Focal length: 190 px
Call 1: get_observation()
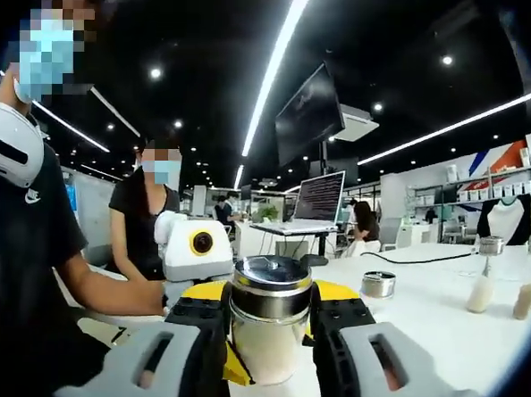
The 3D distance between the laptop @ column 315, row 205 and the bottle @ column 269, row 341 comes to 0.8 metres.
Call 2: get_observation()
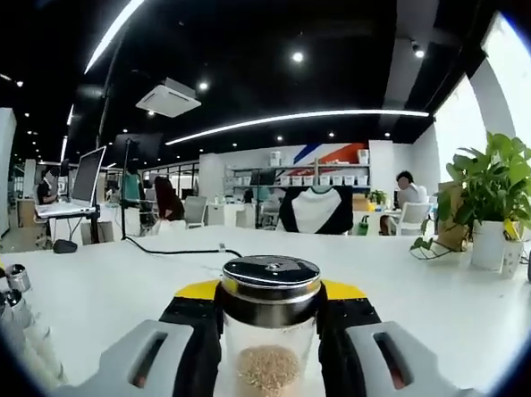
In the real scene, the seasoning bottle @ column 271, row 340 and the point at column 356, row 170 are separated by 4.9 metres, point to point.
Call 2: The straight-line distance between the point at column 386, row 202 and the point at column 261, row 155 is 4.0 metres.
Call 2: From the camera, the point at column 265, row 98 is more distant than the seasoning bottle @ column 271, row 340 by 3.3 metres.
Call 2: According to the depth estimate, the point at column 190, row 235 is 0.8 metres from the camera.
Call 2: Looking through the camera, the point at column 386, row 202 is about 2.3 metres away.
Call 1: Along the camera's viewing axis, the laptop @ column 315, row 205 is 0.9 metres out.
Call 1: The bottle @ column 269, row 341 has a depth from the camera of 0.1 metres.
